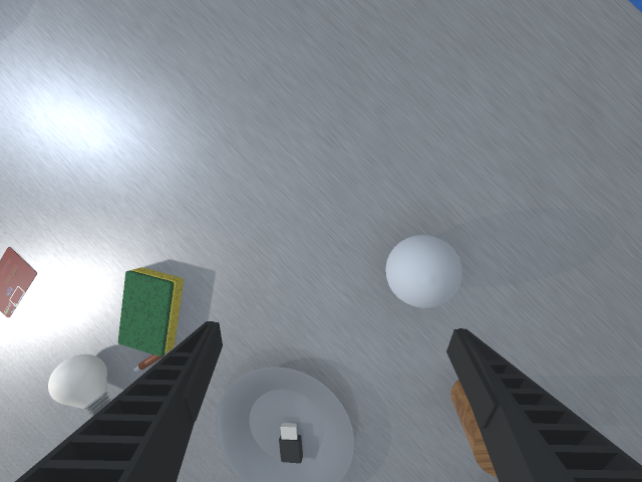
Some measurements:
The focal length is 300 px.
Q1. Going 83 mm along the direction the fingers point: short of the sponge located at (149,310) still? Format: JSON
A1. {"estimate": true}

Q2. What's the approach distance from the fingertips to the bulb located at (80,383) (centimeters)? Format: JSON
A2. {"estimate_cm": 13.9}

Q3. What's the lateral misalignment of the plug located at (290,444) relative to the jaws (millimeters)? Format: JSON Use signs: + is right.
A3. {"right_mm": -41}

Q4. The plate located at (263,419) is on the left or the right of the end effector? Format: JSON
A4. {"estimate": "left"}

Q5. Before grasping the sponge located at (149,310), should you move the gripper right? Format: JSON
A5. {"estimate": false}

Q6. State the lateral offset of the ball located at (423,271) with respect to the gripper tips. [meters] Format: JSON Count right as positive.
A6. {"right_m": 0.078}

